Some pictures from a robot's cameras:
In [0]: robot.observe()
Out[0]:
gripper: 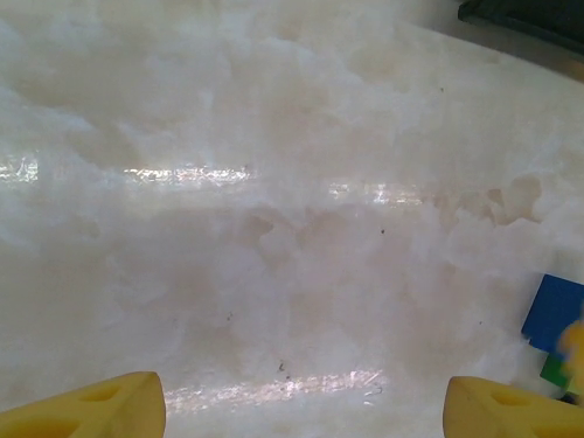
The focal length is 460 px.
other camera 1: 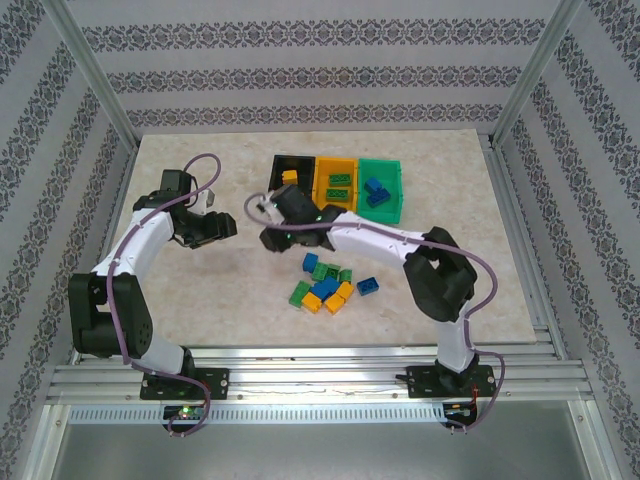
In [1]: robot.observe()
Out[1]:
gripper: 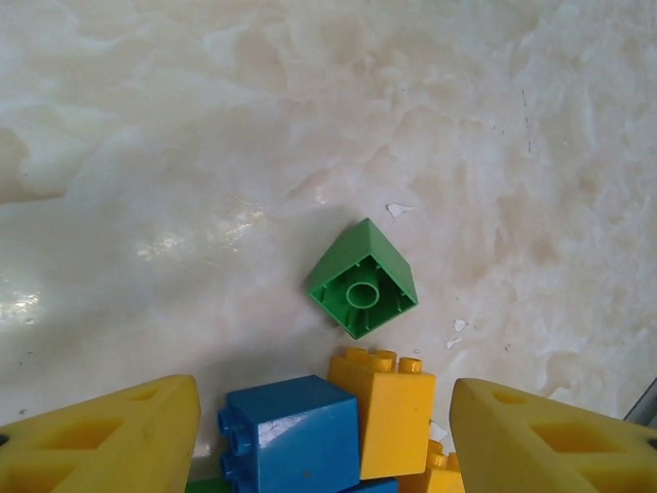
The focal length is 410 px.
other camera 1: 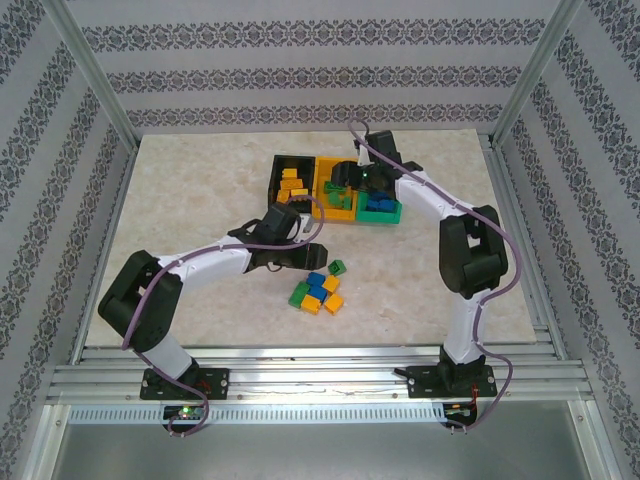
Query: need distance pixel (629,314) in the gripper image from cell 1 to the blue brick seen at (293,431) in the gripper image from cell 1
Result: approx. 0.298m
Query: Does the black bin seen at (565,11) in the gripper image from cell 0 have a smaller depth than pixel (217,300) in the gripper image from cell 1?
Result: no
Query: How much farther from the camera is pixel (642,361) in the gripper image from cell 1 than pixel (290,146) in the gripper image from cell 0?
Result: 0.114m
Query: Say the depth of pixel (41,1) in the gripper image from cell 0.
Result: approx. 0.156m
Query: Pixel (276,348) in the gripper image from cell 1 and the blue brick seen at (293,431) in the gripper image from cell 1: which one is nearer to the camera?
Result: the blue brick seen at (293,431) in the gripper image from cell 1
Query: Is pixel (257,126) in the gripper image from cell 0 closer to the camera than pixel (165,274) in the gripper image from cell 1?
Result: no
